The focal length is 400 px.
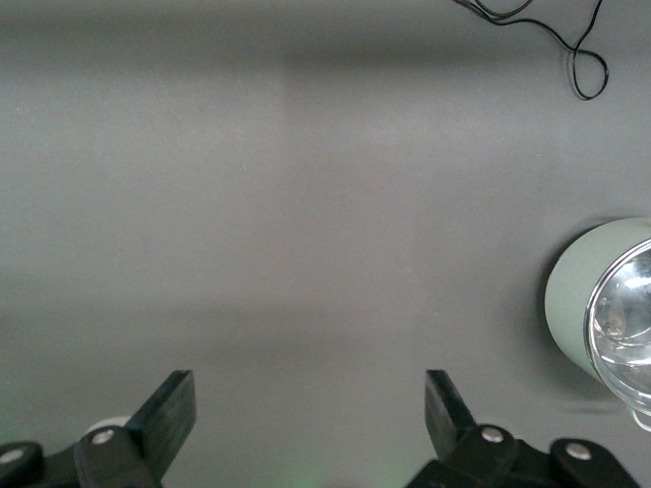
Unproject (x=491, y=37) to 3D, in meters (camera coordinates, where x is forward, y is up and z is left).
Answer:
(0.573, 0.307, -0.240)

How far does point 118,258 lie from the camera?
65.9cm

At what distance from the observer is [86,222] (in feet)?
2.145

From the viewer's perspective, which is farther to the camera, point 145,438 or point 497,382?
point 497,382

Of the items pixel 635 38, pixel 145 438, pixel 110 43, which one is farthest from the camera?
pixel 110 43

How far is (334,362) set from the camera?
65.7cm

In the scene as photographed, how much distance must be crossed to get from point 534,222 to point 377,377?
13.86 inches

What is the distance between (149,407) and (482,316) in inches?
23.41

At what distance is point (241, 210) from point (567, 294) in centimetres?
49.7

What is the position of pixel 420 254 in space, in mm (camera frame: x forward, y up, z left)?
(623, -14, -146)

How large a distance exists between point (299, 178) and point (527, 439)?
57.3 centimetres

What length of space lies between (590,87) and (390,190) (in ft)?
1.071

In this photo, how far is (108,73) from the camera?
0.619m

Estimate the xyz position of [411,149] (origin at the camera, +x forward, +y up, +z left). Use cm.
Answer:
(60.3, 14.7, -12.7)

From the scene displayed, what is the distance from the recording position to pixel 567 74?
1.877ft

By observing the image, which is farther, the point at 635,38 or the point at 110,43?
the point at 110,43

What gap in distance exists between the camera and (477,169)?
60.0 centimetres

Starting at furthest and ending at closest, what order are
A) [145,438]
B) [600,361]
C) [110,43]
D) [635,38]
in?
[110,43], [635,38], [600,361], [145,438]

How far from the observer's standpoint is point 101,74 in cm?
62.0

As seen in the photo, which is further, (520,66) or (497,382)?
(497,382)

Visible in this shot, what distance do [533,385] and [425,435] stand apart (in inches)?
7.70

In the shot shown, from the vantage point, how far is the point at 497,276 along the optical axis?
2.029 ft

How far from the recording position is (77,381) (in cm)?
69.6
